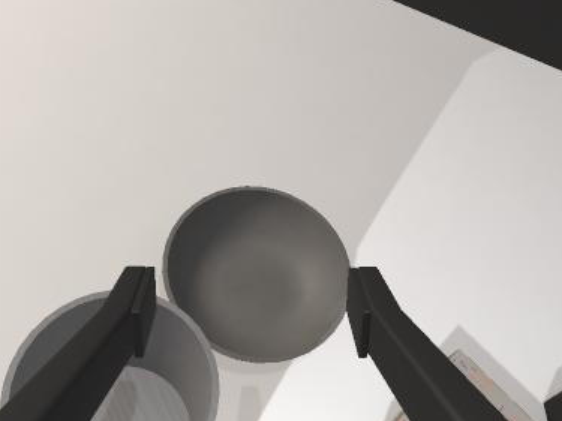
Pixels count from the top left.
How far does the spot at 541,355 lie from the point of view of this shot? Approx. 40.8 cm
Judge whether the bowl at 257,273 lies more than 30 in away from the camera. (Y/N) N
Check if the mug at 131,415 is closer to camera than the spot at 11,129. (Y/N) Y
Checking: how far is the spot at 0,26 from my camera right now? Approx. 46.1 cm
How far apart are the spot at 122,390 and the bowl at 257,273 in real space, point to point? Approx. 10.9 cm
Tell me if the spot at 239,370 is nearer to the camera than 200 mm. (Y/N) N
